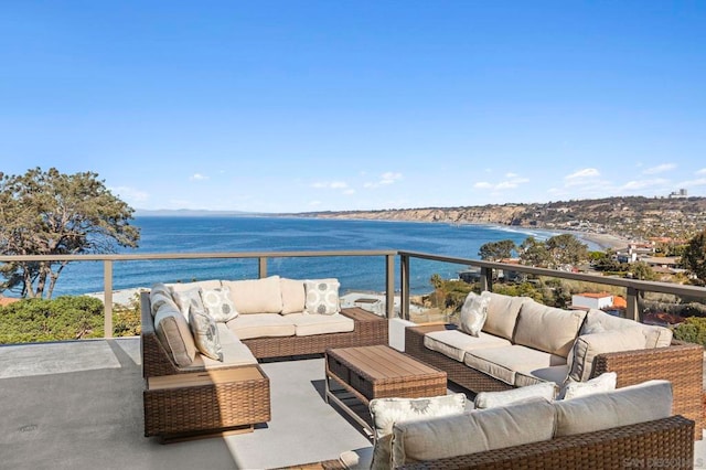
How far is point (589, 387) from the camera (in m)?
2.056
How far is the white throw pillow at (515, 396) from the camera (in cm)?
188.2
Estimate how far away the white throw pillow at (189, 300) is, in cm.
485.0
